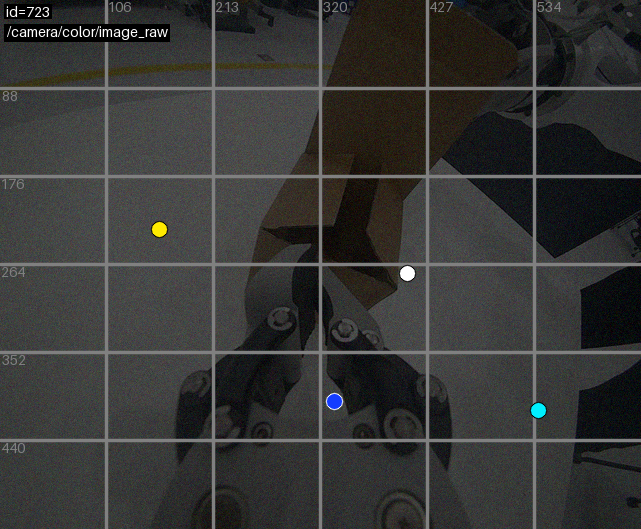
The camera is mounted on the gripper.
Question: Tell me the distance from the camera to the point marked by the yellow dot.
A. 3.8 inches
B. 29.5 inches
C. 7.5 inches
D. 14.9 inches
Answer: C

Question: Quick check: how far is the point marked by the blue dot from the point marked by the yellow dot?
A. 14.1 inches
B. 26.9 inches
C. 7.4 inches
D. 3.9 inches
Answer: C

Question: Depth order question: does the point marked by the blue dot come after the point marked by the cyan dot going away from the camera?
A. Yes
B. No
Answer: B

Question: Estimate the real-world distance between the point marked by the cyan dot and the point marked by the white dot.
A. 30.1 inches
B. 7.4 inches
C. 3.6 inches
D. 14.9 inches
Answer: B

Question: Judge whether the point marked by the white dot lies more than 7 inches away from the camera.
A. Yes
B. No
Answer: A

